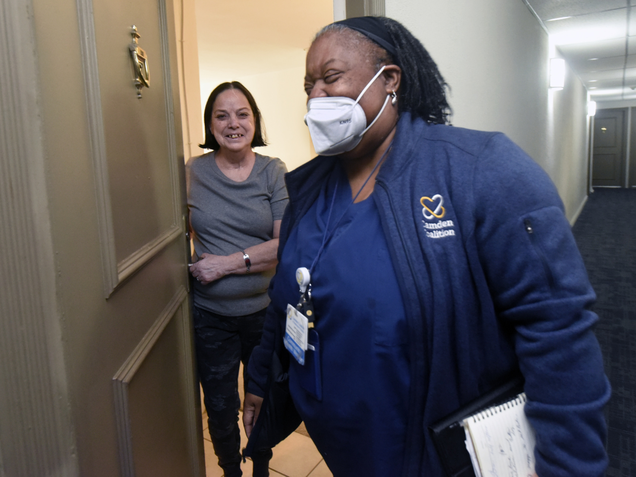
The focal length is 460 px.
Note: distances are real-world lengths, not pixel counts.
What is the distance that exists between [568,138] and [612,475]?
6458 millimetres

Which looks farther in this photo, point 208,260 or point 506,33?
point 506,33

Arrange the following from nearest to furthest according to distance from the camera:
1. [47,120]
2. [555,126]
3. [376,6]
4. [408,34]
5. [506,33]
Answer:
[47,120] < [408,34] < [376,6] < [506,33] < [555,126]

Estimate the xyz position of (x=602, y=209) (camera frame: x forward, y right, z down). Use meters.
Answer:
(9.16, 5.58, -0.57)

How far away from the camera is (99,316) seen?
716 mm

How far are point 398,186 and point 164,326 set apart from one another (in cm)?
66

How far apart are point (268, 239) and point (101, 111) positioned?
39.8 inches

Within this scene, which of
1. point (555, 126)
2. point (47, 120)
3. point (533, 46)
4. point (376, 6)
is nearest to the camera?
point (47, 120)

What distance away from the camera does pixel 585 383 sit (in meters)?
0.72

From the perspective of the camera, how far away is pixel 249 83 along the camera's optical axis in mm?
8067

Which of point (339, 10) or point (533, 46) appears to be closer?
point (339, 10)

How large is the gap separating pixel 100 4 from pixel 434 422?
0.92 metres

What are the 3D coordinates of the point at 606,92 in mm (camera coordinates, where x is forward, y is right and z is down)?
(10539, 6521, -3301)

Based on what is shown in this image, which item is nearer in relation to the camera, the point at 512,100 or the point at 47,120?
the point at 47,120

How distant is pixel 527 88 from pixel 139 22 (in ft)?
12.5

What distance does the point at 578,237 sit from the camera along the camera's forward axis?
21.9ft

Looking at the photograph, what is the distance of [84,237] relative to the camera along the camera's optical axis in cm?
67

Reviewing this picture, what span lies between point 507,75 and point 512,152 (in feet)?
9.10

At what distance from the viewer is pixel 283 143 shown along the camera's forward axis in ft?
25.6

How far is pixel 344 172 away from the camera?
104 centimetres

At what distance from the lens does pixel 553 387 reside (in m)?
0.73

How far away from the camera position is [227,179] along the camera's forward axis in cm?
166

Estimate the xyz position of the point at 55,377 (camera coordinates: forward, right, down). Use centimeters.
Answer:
(56, -33, 17)
